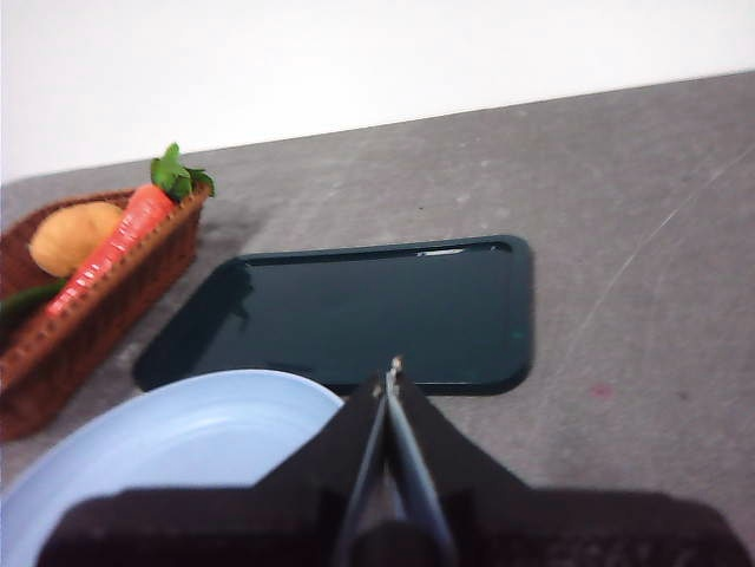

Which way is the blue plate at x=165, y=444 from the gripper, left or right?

With respect to the fingers, the blue plate at x=165, y=444 is located on the left.

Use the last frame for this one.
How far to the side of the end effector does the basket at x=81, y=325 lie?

I need to move sideways to line up with the basket at x=81, y=325, and the move is 7.9 inches left.

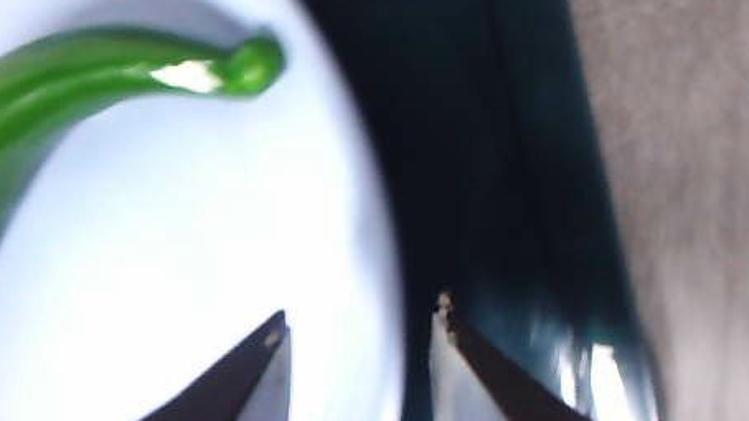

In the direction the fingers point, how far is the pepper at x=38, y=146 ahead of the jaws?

The axial distance from the jaws to the pepper at x=38, y=146 is 2.5 inches.

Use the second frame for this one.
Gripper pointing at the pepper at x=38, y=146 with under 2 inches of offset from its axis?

No

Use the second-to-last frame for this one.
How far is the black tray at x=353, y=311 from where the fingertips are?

Measured from the fingertips, the black tray at x=353, y=311 is 9.8 inches away.

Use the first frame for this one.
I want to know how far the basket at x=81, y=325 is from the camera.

The basket at x=81, y=325 sits 13.8 inches from the camera.

